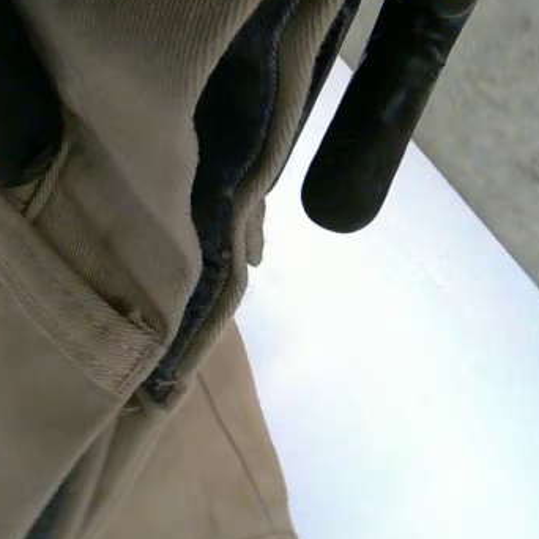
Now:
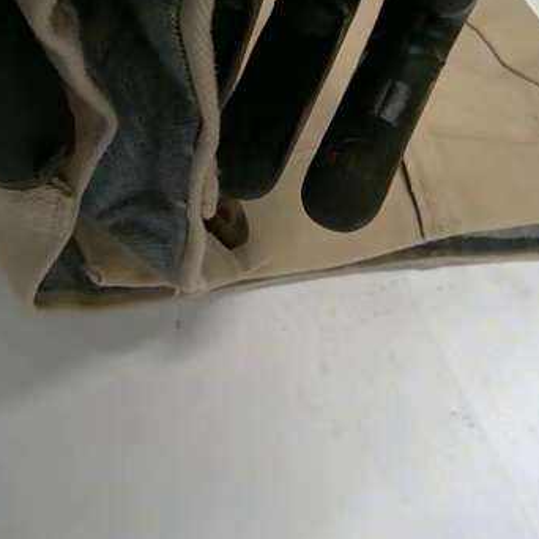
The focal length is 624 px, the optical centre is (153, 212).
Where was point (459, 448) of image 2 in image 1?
out of view
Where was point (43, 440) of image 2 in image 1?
out of view
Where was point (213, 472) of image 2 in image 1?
out of view
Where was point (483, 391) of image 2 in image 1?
out of view
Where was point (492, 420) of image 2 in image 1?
out of view
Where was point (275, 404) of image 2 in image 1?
out of view
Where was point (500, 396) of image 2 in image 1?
out of view
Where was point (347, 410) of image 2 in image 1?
out of view
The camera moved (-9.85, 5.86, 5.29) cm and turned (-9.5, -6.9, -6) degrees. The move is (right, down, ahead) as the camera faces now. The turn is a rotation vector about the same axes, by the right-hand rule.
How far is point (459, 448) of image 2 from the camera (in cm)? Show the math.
In image 1: out of view, so can't triangulate
Estimated depth ≈ 20.3 cm
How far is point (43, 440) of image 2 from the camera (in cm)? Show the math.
In image 1: out of view, so can't triangulate
Estimated depth ≈ 14.6 cm
